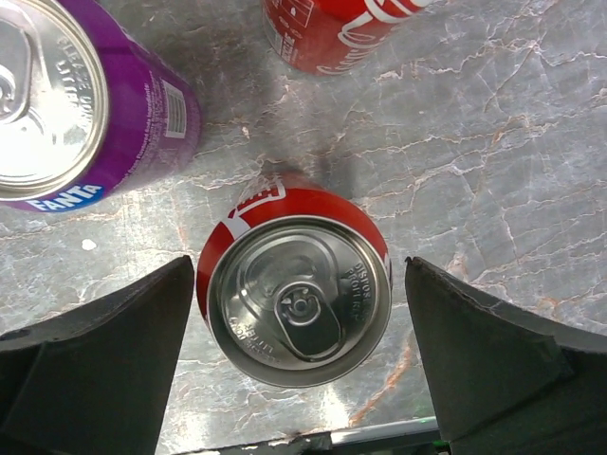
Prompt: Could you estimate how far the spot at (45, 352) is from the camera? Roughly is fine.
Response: Roughly 64 millimeters

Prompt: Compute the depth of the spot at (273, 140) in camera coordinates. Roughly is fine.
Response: Roughly 208 millimeters

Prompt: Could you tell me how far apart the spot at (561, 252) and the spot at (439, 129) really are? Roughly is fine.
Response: Roughly 119 millimeters

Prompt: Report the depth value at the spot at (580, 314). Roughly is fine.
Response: Roughly 251 millimeters

